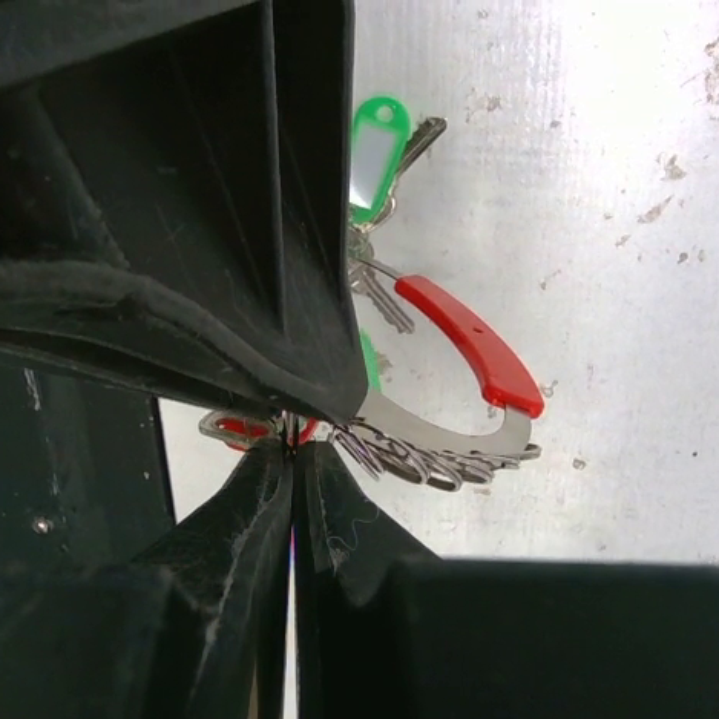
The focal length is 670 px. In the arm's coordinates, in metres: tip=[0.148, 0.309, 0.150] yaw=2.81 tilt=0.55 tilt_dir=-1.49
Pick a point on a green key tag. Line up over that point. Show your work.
Green key tag: at (379, 129)
Going straight down, the gripper lands at: (378, 289)
Gap right in the image ≈ -0.001 m
Gap up in the image ≈ 0.064 m
Image right, in the arm's axes = (cos(yaw), sin(yaw)) = (cos(2.81), sin(2.81)) = (-0.946, 0.326)
Image up, in the arm's axes = (-sin(yaw), cos(yaw)) = (-0.326, -0.946)
Move = gap right · image right + gap up · image up = -0.001 · (-0.946, 0.326) + 0.064 · (-0.326, -0.946) = (-0.020, -0.061) m
Target = tip + move = (0.148, 0.309) + (-0.020, -0.061) = (0.128, 0.248) m
Length of the move = √((-0.020)² + (-0.061)²) = 0.064 m
Lined up before moving (within 0.02 m)? 0.064 ≥ 0.02, so no
